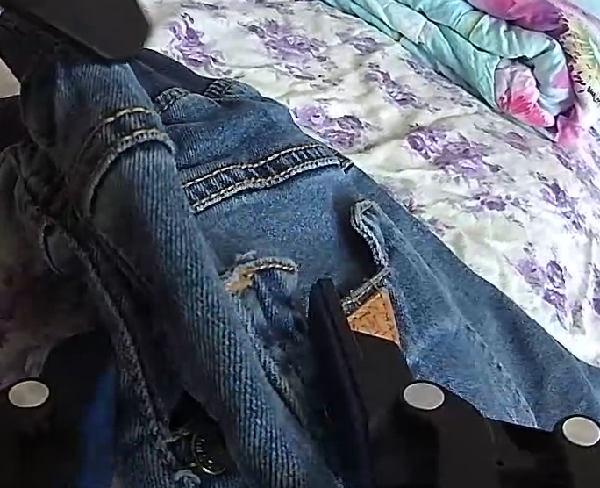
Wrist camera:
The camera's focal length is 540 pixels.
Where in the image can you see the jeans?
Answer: column 269, row 261
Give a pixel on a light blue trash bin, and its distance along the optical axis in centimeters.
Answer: no light blue trash bin in this image
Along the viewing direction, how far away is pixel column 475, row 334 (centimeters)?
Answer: 17.3
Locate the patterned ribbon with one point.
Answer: not in frame
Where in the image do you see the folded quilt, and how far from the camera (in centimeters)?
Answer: column 453, row 7, 46.7 cm
